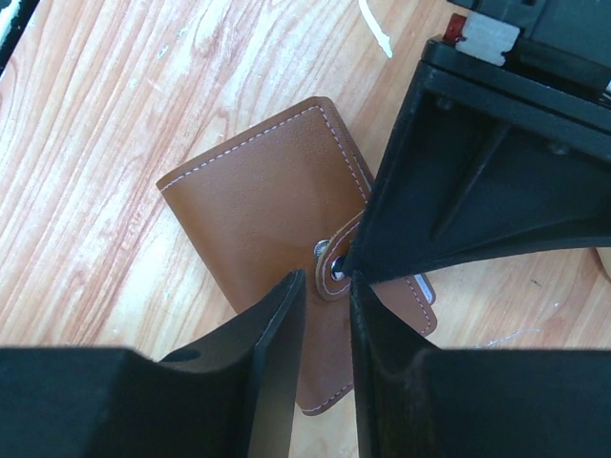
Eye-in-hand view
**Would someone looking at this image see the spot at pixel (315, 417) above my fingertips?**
No.

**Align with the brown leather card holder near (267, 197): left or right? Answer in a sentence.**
The side of the gripper that the brown leather card holder near (267, 197) is on is the left.

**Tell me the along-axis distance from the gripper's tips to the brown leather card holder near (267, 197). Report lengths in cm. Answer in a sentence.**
The forward offset of the brown leather card holder near (267, 197) from the gripper's fingertips along the gripper's axis is 2.0 cm.

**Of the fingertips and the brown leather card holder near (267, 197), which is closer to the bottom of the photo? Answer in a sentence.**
The fingertips are closer to the bottom edge than the brown leather card holder near (267, 197).

